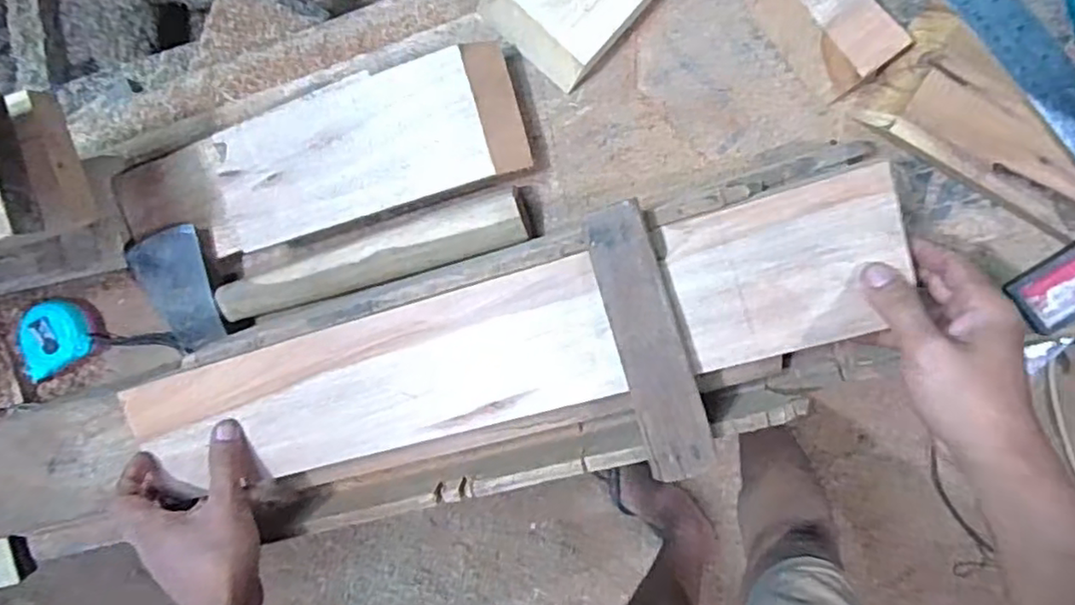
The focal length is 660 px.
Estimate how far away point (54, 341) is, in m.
0.617
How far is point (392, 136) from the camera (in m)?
0.520
